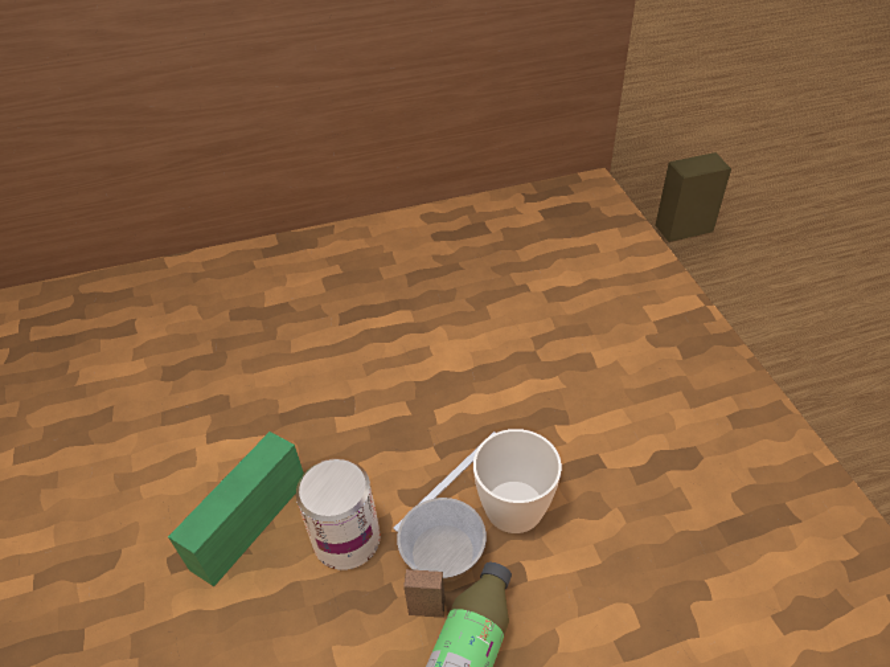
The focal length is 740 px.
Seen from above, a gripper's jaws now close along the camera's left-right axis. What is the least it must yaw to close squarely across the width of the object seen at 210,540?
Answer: 35 deg
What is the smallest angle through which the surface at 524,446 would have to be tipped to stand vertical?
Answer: 6 deg
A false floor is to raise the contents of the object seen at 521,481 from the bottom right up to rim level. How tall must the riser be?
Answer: 8.2 centimetres
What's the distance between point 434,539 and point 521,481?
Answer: 12.4 centimetres
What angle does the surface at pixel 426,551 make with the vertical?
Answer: 90 deg
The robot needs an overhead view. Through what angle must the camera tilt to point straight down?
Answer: 44 deg
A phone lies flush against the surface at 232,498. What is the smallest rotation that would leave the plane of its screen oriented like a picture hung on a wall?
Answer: 89 deg
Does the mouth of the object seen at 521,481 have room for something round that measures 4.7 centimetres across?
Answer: Yep
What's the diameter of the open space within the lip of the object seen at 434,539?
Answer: 8.7 centimetres
